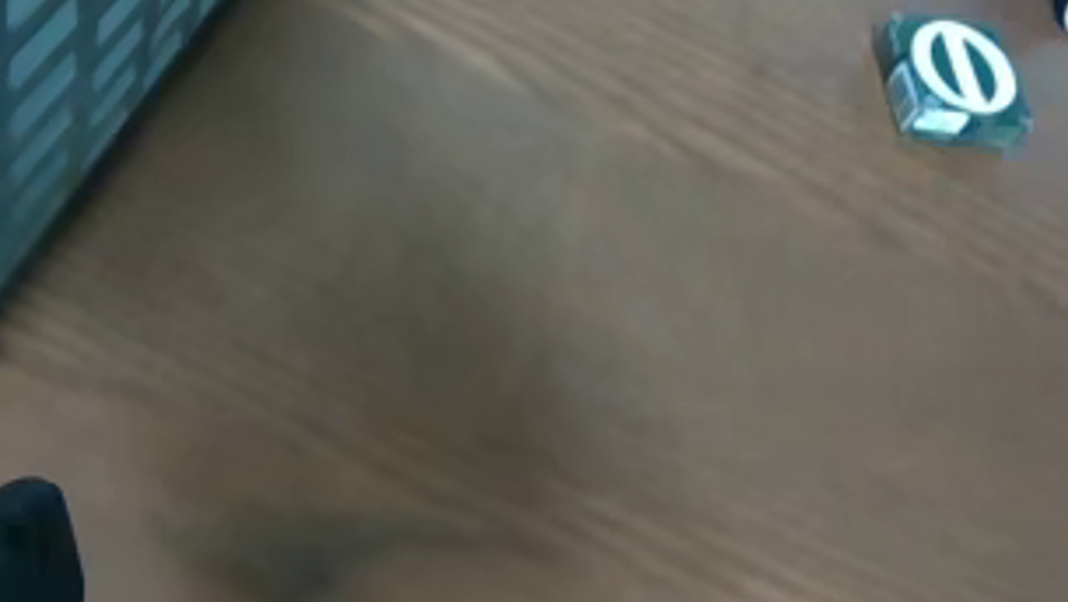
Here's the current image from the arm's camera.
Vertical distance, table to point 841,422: 0 inches
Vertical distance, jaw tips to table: 11 inches
